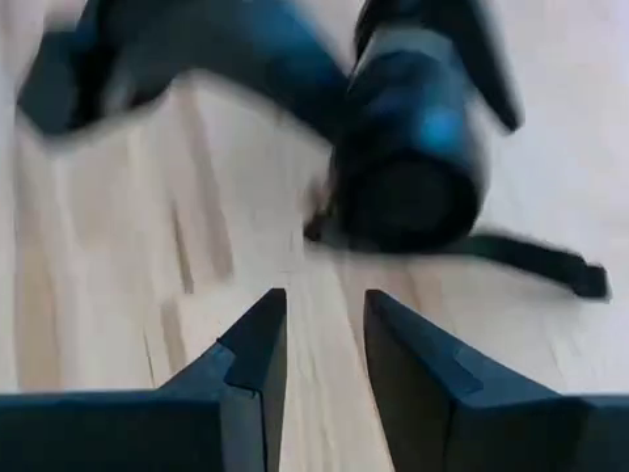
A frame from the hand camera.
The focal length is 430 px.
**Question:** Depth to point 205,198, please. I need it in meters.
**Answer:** The depth is 0.198 meters.

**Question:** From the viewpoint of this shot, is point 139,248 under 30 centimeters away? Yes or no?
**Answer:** Yes

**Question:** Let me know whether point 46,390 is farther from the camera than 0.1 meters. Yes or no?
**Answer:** Yes

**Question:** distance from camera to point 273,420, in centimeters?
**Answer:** Maybe 7.8 centimeters.

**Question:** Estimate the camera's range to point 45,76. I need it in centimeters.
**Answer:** I'd say 11.0 centimeters.

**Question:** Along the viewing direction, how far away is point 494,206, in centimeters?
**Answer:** Roughly 16.5 centimeters from the viewpoint.

